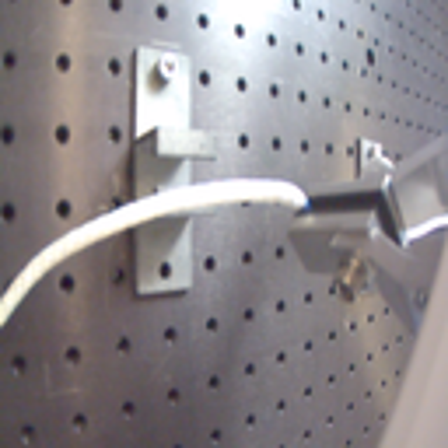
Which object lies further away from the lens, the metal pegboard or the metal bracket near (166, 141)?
metal pegboard

